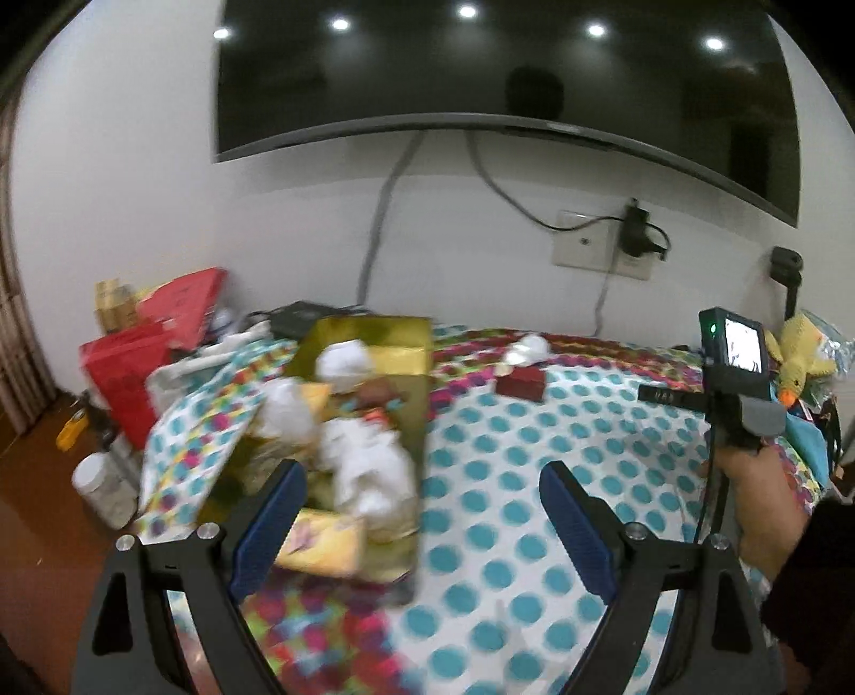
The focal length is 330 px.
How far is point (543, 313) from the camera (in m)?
0.50
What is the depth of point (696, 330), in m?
0.45
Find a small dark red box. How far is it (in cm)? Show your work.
Position in the image: (527, 382)
Opposite edges: (497, 376), (544, 386)
Apparent size = sqrt((544 - 497)^2 + (386 - 376)^2) = 48 px
True size ≈ 5.5 cm
Distance from the camera = focal length * true size / apparent size = 330 * 5.5 / 48 = 37.8 cm
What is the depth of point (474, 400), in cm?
36.8
